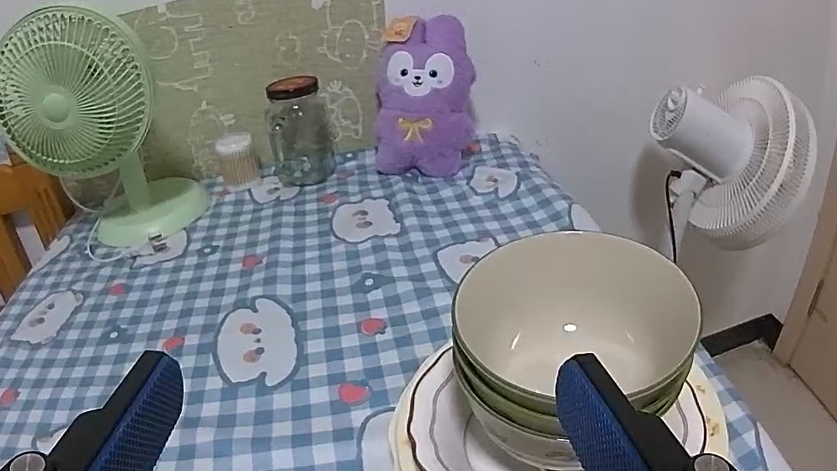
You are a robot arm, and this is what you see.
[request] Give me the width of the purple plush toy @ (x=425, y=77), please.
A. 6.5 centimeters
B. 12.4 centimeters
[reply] B. 12.4 centimeters
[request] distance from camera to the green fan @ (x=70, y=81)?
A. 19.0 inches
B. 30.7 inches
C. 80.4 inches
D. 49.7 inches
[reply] A. 19.0 inches
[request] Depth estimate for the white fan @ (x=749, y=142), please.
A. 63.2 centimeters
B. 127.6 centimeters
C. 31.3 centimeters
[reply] A. 63.2 centimeters
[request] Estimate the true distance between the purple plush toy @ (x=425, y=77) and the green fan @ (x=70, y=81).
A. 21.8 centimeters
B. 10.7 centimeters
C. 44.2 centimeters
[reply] C. 44.2 centimeters
